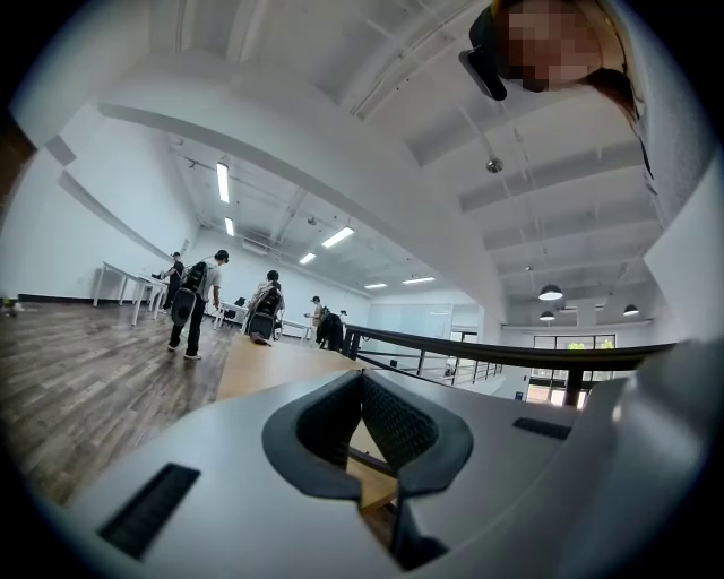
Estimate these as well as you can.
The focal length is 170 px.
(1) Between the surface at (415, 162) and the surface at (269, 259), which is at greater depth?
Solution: surface at (269, 259)
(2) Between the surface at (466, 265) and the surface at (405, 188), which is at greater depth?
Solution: surface at (466, 265)
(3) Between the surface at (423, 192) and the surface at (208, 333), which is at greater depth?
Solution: surface at (208, 333)
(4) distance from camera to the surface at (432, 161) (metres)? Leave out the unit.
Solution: 2.27
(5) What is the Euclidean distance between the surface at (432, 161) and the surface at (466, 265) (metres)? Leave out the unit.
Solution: 2.17
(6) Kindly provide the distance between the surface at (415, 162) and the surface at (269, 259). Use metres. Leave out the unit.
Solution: 5.69
